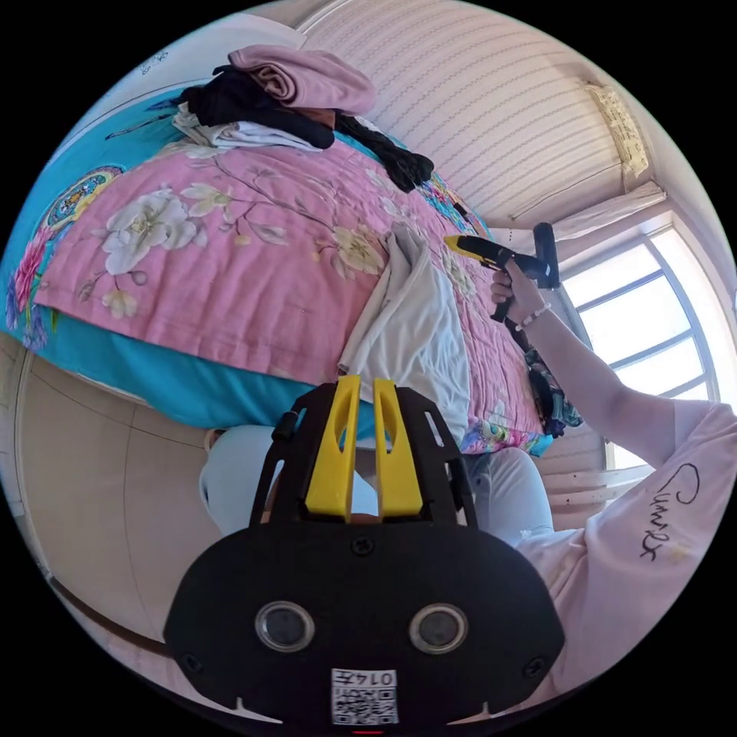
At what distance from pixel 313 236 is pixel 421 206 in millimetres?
542

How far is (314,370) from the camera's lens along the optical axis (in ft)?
0.720

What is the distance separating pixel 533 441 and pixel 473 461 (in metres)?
0.334

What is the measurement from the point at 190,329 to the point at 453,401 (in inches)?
13.46

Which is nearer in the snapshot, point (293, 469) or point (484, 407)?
point (293, 469)

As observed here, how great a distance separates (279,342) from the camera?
0.657 ft

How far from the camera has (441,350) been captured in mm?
342

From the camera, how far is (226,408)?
194 mm

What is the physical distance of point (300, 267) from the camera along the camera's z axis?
22.9cm

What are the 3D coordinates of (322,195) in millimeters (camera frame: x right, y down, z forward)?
(-84, -304, 284)

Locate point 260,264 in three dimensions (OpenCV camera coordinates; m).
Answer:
(-0.121, -0.120, 0.197)

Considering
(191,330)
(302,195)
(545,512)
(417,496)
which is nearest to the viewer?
(417,496)

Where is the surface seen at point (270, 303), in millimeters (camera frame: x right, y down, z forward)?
(-104, -73, 199)

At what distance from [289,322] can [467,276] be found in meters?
0.640

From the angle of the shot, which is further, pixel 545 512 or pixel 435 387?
pixel 545 512

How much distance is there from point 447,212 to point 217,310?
3.609ft

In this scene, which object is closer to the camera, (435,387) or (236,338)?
(236,338)

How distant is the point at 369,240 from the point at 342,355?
0.221m

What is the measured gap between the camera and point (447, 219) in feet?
2.548

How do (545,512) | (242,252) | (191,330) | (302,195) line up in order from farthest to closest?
(545,512) > (302,195) > (242,252) > (191,330)

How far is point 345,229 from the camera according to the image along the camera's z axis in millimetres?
291

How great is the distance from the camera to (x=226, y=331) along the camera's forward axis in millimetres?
171

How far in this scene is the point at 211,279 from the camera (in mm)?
162
